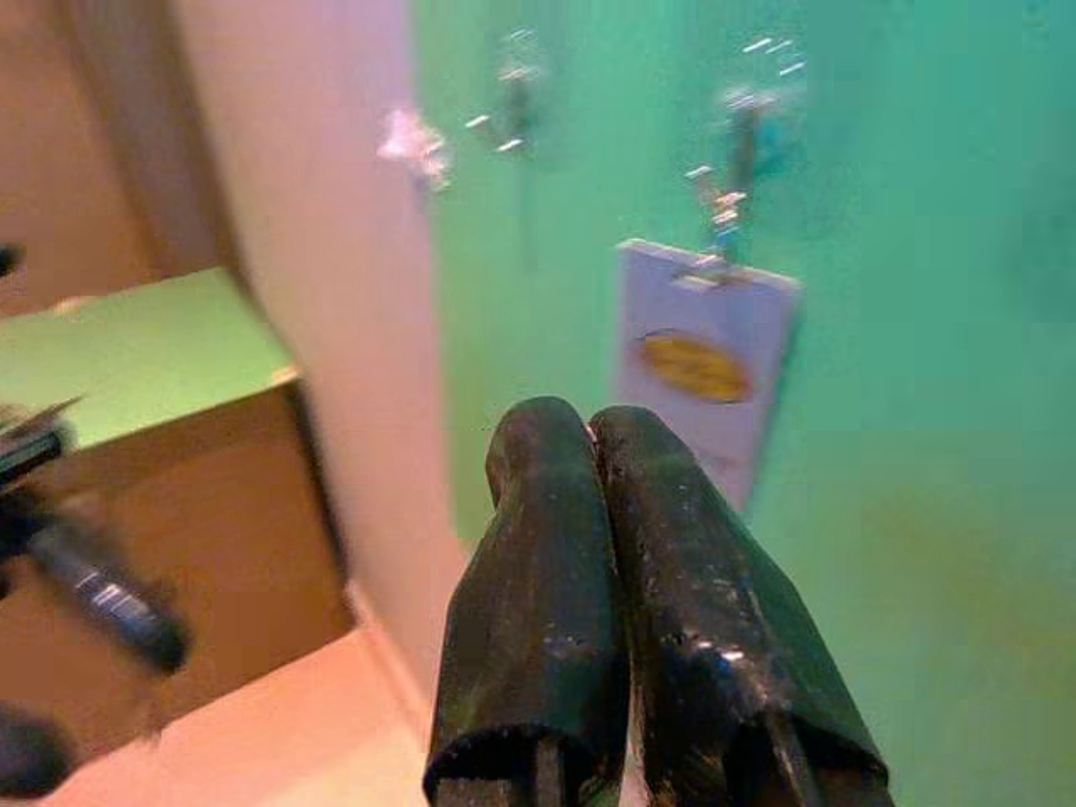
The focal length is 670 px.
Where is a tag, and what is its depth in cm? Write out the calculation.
Pixel: (700, 362)
Edges: (619, 356), (774, 394)
Span in pixels = sqrt((774 - 619)^2 + (394 - 356)^2) = 160 px
Real span ≈ 4.9 cm
Depth = focal length * real span / span in pixels = 670 * 4.9 / 160 = 20.5 cm
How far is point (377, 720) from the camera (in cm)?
92.7
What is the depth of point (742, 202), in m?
0.17
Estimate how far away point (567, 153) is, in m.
0.22
